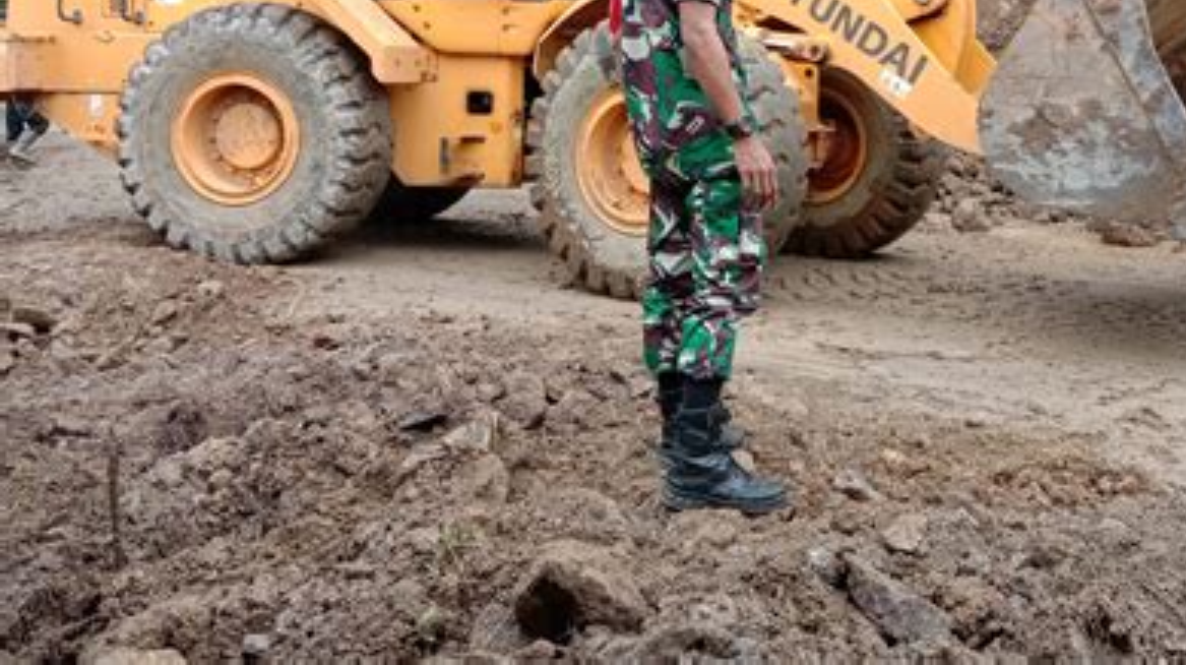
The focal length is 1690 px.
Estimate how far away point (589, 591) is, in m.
3.617
